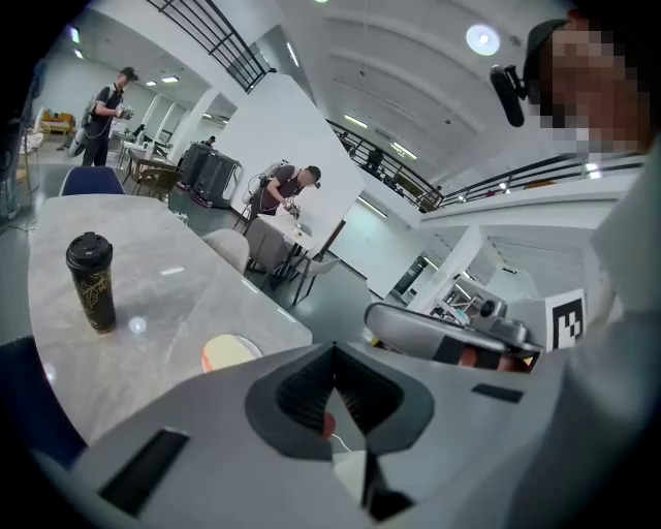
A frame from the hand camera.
- Work out how far the spot at (253,147) is from the camera's viewpoint.
- 258 centimetres
- How far back from the lens is the plate?
- 34 centimetres
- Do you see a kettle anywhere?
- no
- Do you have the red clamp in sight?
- no
